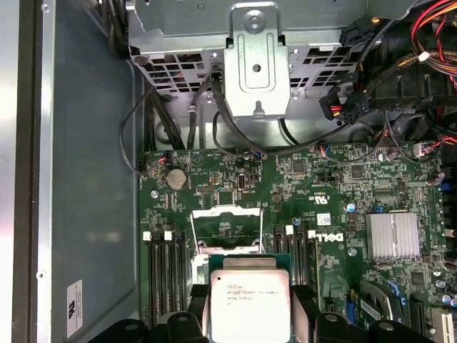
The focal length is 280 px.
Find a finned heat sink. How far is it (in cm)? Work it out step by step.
Position in the image: (392, 234)
Edge pixels: (367, 238), (419, 233)
Apparent size = √((419 - 367)² + (238 - 233)²) = 52 px
True size ≈ 4.8 cm
Distance from the camera = focal length · true size / apparent size = 280 · 4.8 / 52 = 25.8 cm
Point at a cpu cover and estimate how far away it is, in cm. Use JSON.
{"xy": [227, 209], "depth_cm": 28.4}
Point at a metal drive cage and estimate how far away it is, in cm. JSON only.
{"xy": [257, 64], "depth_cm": 21.0}
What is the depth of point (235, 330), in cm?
14.8
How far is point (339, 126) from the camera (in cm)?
30.0
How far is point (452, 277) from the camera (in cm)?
27.1
